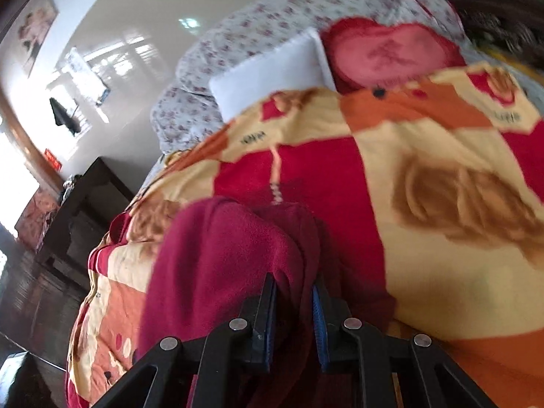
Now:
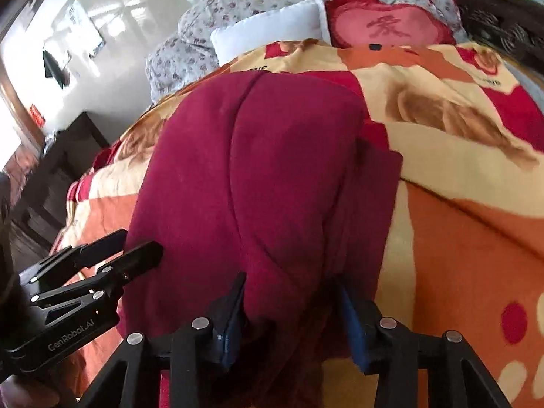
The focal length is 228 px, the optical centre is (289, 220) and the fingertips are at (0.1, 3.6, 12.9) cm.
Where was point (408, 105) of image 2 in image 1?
[417, 189]
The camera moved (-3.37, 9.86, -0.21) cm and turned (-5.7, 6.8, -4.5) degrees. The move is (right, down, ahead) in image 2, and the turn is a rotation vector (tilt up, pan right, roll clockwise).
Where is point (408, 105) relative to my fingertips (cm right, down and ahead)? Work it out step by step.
In image 1: (417, 189)
Lens distortion: too large to triangulate
Depth by eye: about 23.2 cm
Right of the camera: about 15.0 cm
Down from the camera: about -14.4 cm
From the fingertips = (right, down, depth) - fingertips = (15.0, -14.4, 23.2) - (0.1, 3.6, 12.9) = (14.9, -18.0, 10.3) cm
Is that point where the fingertips would close? no
